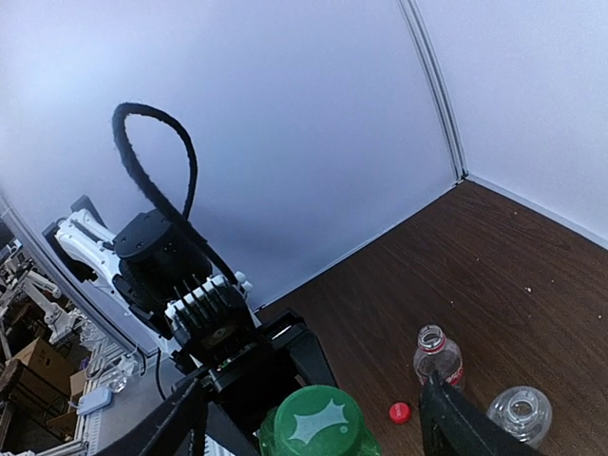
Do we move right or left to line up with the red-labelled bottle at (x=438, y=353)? Right.
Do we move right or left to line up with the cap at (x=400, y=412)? Right.
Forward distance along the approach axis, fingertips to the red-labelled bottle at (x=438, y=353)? 180 mm.
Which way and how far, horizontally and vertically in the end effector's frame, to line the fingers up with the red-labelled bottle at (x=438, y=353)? Right: 146 mm, down: 178 mm.
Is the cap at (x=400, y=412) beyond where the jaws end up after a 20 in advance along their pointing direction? No.
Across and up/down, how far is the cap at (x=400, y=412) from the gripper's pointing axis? Right: 129 mm, down: 315 mm.
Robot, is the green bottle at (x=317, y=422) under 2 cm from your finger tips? Yes.
